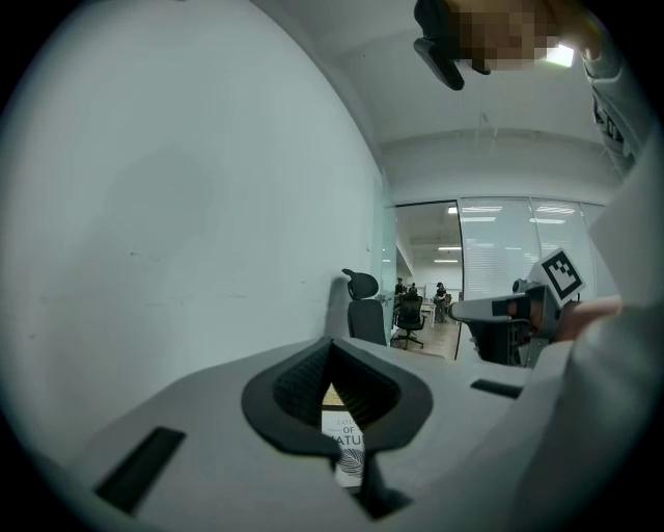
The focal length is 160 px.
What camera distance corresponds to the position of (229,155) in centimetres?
36.0

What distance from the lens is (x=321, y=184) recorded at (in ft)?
2.448

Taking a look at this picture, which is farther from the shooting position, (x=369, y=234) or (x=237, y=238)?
(x=369, y=234)

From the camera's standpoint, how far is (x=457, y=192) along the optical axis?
1727 millimetres

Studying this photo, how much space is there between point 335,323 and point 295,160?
0.858 metres

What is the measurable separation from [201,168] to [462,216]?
2516mm

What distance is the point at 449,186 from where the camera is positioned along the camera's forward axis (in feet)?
5.840

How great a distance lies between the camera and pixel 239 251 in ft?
1.368

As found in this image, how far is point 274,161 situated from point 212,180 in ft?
0.835

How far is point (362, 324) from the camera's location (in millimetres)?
699

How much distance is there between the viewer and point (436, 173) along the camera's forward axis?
1880 mm

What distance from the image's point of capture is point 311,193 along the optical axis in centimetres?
69.0

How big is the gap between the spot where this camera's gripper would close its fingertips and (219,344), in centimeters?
43.4

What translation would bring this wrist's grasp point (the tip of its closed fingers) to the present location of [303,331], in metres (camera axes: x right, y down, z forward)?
(-0.133, 0.241, 0.541)

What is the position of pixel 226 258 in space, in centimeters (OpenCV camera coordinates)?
(-29.0, -1.9, 38.5)

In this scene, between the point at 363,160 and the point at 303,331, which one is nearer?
the point at 303,331

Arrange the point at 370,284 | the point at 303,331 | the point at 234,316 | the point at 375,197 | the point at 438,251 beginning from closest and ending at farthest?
the point at 234,316 < the point at 303,331 < the point at 370,284 < the point at 375,197 < the point at 438,251

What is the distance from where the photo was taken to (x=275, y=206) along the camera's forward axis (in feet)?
1.711

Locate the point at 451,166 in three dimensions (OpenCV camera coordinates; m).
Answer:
(1.781, -1.461, 1.766)

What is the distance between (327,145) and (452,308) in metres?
0.989

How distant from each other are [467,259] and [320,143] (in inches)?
80.77

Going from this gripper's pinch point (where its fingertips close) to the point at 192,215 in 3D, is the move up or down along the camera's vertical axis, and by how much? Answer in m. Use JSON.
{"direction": "up", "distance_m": 0.175}

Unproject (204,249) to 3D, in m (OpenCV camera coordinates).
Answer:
(-0.322, -0.038, 0.334)

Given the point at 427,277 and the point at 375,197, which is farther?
the point at 427,277

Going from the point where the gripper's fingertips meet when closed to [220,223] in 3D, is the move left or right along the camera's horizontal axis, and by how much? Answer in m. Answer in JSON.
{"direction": "left", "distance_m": 0.309}

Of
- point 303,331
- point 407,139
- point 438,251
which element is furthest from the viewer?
point 438,251

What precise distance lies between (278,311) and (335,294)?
400 mm
